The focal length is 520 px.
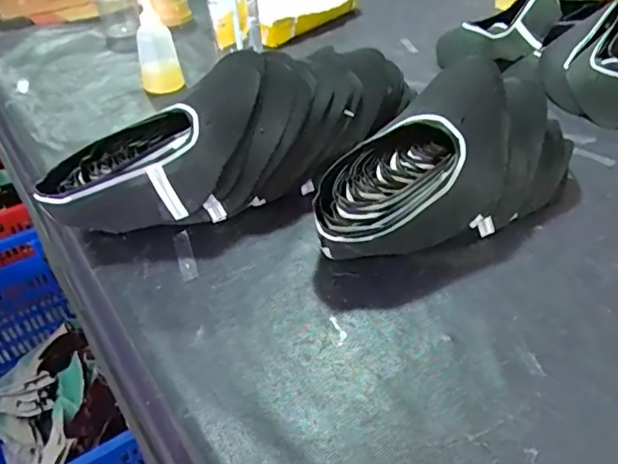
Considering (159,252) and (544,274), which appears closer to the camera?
(544,274)

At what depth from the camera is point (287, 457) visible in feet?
1.23

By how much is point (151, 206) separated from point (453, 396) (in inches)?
13.53

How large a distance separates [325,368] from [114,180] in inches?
11.27

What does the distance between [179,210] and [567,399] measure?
39.9 centimetres

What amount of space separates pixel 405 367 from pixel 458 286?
11.3 centimetres

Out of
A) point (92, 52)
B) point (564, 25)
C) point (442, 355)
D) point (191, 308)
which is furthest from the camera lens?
point (92, 52)

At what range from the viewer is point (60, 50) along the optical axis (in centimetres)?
102.0

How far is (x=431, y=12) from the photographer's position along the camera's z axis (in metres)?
1.13

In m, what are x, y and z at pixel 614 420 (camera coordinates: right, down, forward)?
(0.227, 0.140, 0.383)

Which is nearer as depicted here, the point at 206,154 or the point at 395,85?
the point at 206,154

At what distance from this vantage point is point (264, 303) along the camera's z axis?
49.9 centimetres

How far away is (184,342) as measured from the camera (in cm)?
45.8

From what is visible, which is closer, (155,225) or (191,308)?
(191,308)

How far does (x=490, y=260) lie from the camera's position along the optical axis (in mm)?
528

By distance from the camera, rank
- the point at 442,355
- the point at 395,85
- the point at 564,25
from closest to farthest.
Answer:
the point at 442,355, the point at 395,85, the point at 564,25

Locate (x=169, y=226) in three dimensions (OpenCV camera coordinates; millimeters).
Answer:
(-148, -6, 561)

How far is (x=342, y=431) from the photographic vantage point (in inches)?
15.27

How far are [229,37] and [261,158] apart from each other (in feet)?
1.30

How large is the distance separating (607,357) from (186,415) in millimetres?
344

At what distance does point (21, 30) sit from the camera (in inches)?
44.80

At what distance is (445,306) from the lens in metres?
0.48

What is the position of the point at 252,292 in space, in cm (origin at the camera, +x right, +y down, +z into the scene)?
(-5.5, 5.9, 51.1)
